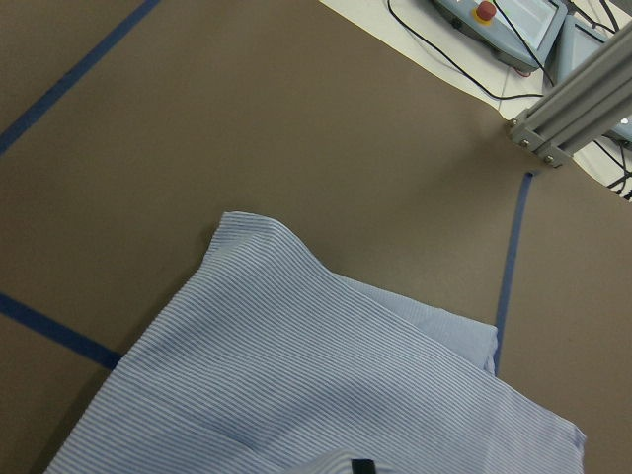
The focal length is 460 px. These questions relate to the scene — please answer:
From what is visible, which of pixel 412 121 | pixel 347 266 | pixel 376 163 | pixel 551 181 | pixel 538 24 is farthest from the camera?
pixel 538 24

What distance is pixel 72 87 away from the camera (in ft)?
1.13

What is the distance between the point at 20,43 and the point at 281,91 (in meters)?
0.21

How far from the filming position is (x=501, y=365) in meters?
0.38

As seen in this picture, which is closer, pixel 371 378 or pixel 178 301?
pixel 178 301

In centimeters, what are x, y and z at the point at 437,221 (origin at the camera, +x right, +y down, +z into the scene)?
(11.1, -1.6, 41.9)

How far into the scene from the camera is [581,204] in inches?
19.70

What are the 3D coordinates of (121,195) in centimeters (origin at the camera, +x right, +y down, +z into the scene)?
(-13.8, -3.2, 32.6)

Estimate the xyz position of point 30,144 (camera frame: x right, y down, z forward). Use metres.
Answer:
(-0.198, -0.066, 0.317)

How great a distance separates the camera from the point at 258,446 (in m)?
0.28

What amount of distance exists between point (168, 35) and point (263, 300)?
25.0 cm

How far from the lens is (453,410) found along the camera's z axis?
33.9 centimetres

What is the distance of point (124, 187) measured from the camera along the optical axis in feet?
1.08

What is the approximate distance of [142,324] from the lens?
29.5 centimetres

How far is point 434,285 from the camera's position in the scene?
389 millimetres

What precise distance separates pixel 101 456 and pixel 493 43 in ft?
2.45

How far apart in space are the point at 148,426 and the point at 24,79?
263mm

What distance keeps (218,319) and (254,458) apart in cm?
8.8

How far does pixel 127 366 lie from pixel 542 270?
1.223 feet

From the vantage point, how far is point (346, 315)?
34.4 cm

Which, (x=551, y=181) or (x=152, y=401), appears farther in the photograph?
(x=551, y=181)

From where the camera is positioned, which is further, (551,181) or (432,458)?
(551,181)

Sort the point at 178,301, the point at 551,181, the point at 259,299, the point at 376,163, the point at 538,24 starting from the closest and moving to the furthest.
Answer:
the point at 178,301 → the point at 259,299 → the point at 376,163 → the point at 551,181 → the point at 538,24
